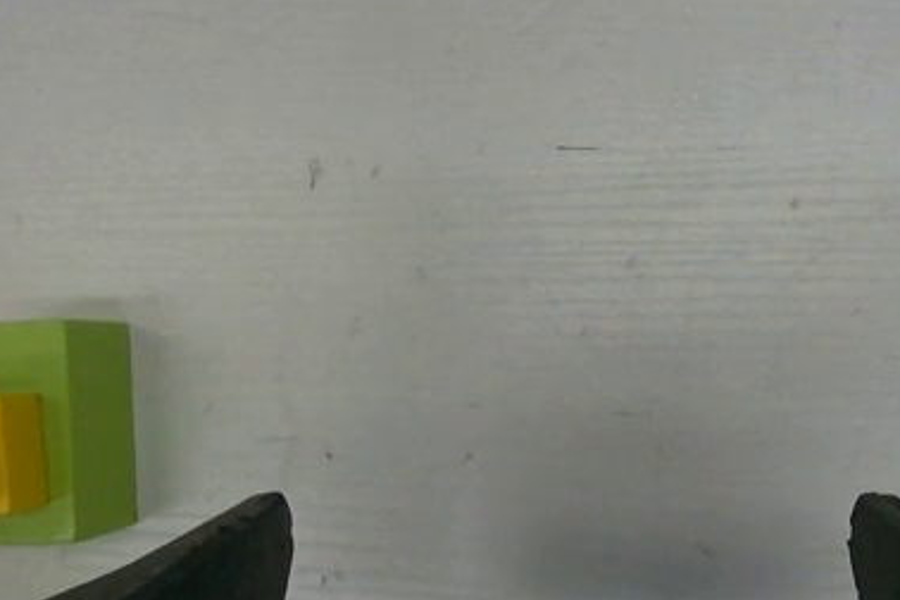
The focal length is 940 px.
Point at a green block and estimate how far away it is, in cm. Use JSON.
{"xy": [65, 360], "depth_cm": 20.1}
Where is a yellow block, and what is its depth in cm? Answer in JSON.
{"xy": [1, 432], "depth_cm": 18.9}
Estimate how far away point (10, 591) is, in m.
0.225
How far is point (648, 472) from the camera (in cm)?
21.6
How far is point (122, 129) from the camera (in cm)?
22.3
